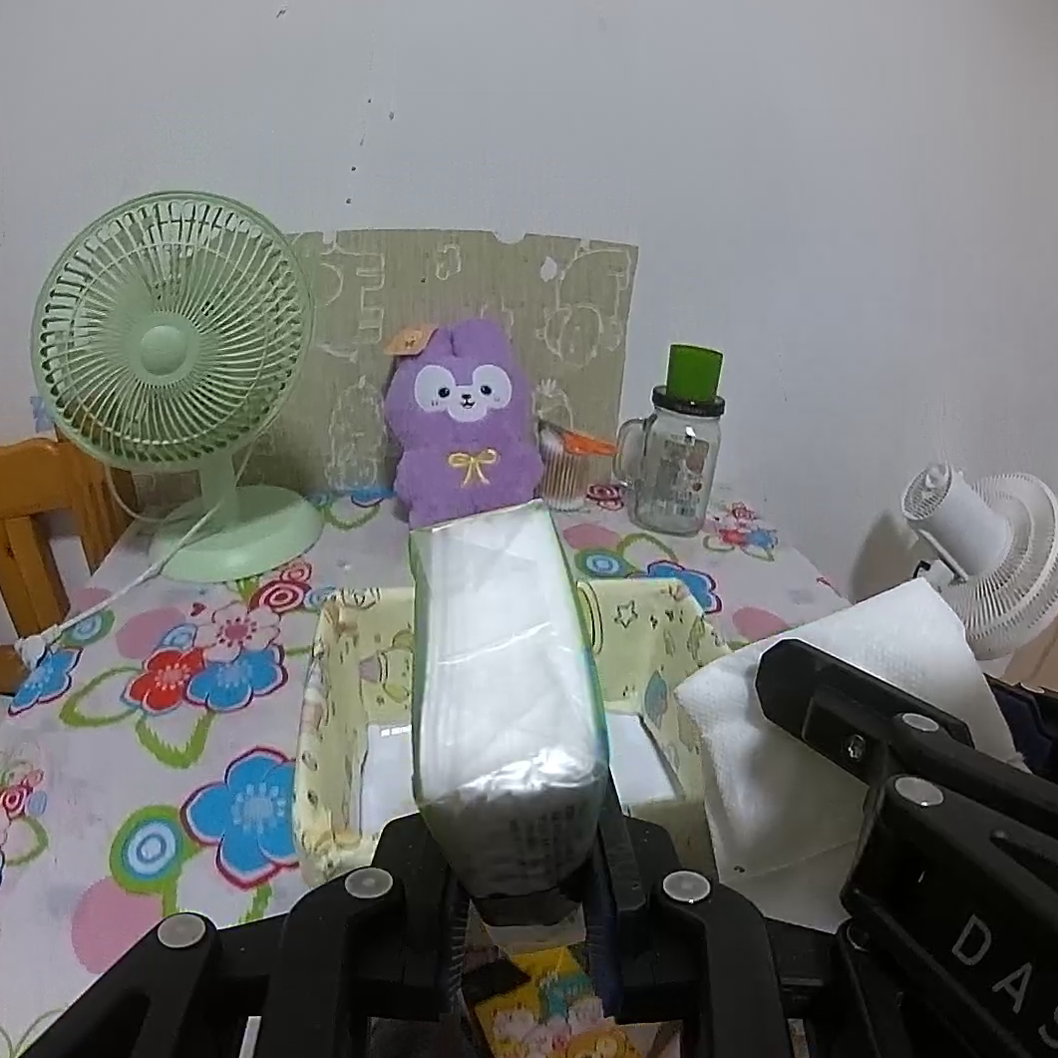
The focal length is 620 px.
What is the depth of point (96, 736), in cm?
32.1
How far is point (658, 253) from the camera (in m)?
0.569
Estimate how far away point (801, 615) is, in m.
0.494
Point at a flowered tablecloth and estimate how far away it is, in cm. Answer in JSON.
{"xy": [164, 710], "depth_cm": 35.1}
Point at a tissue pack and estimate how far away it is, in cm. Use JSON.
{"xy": [503, 670], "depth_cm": 7.8}
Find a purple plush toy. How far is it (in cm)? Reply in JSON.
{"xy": [463, 421], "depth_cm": 52.9}
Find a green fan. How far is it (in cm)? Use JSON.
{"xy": [174, 371], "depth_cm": 34.5}
